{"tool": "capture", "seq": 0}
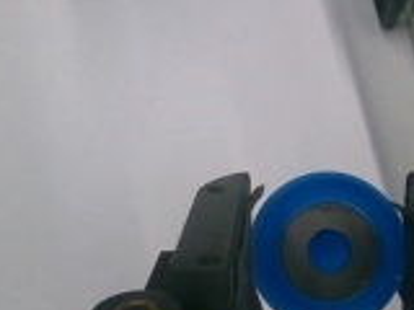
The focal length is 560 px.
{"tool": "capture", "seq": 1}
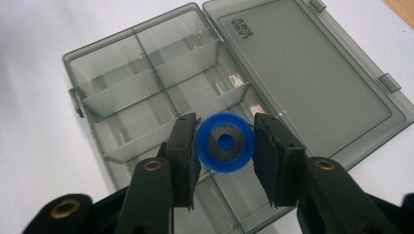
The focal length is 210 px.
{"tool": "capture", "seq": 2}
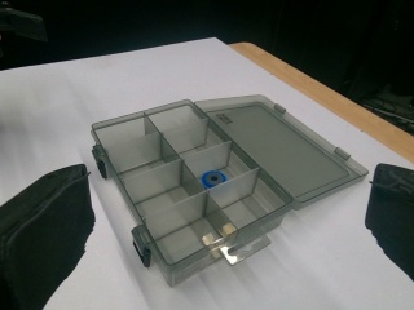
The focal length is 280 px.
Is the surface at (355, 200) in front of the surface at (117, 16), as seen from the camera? yes
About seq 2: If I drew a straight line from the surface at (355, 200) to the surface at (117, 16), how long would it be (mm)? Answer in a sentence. I get 801 mm.
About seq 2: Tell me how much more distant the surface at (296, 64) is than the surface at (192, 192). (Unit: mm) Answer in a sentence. The surface at (296, 64) sits 1247 mm further back.
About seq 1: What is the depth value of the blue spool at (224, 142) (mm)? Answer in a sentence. I'd estimate 93 mm.
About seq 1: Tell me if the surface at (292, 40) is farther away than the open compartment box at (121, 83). yes
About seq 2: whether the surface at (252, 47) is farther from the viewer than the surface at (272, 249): yes
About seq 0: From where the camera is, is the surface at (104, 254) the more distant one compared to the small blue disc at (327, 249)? yes
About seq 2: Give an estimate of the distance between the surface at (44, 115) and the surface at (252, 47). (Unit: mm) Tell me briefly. approx 503 mm
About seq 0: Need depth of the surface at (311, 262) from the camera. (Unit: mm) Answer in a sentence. It's 89 mm away.
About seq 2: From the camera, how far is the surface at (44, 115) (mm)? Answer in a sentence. I'd estimate 391 mm.
